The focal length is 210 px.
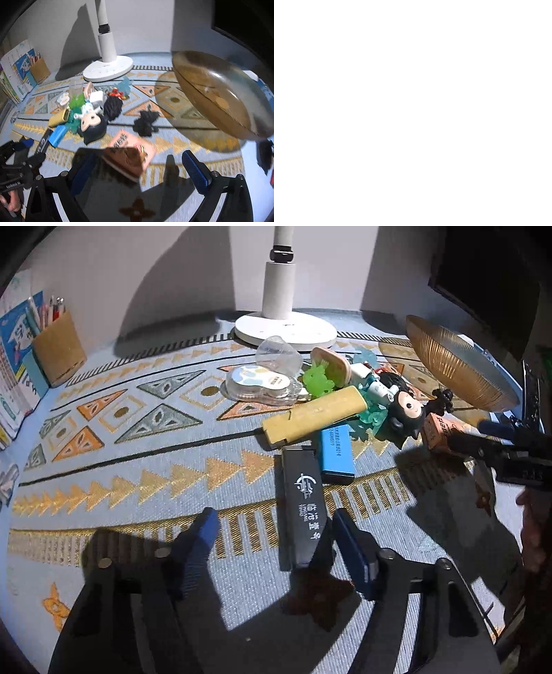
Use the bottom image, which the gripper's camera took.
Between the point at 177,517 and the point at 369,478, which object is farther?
the point at 369,478

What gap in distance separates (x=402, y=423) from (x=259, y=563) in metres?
0.154

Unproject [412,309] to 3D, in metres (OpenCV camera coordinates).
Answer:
(0.360, -0.381, 0.355)

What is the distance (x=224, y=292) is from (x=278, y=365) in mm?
237

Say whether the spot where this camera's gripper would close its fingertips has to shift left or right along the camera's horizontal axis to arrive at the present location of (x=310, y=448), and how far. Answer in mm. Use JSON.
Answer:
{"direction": "right", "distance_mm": 26}

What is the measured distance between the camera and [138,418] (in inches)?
6.76

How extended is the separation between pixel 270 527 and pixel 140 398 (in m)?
0.188

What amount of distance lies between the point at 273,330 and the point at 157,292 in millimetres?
234

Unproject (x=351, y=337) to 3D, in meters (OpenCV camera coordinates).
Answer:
(0.138, -0.209, 0.312)

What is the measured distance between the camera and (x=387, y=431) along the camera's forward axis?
17.7cm

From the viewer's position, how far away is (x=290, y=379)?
0.189 meters

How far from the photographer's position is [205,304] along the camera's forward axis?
0.982 ft

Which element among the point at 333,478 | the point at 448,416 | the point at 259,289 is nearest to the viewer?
the point at 333,478

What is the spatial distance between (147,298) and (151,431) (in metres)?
0.301

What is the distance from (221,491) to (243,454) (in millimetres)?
33

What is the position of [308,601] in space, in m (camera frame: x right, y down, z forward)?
(0.020, 0.081, 0.097)

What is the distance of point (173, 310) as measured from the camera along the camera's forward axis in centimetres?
28.8

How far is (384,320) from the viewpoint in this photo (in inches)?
14.71

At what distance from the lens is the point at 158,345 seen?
0.873 ft

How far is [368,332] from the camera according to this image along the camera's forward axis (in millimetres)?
344

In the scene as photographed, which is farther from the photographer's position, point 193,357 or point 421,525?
point 193,357

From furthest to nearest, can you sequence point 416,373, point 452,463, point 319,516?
point 416,373 → point 452,463 → point 319,516

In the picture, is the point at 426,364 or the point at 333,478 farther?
the point at 426,364

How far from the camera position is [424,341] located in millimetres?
218

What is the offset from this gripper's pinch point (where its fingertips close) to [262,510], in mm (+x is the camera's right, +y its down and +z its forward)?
(-7, -1, -2)

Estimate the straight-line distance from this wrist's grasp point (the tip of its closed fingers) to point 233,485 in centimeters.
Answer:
3.1

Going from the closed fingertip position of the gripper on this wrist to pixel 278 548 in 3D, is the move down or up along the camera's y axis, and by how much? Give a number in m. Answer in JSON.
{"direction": "down", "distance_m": 0.019}
